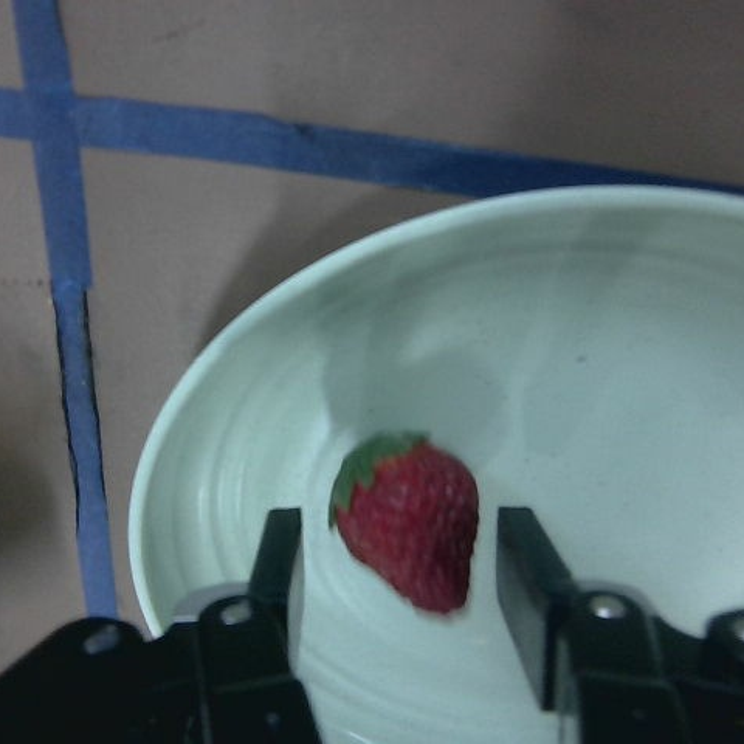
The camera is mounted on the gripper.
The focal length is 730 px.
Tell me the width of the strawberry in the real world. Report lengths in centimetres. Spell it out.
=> three centimetres
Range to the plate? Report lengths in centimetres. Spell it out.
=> fifteen centimetres
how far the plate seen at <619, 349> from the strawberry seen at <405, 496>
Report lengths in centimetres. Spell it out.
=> five centimetres
